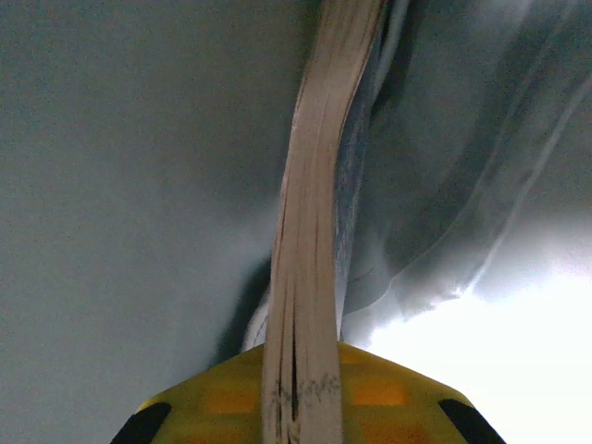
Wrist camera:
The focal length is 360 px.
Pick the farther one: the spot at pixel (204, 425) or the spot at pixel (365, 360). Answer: The spot at pixel (365, 360).
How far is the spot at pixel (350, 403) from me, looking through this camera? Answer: 6.3 cm.
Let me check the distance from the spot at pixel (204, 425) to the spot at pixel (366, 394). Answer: 2.9 cm.
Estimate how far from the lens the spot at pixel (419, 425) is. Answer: 5.6 cm.
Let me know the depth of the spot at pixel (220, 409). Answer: 6.2 cm.
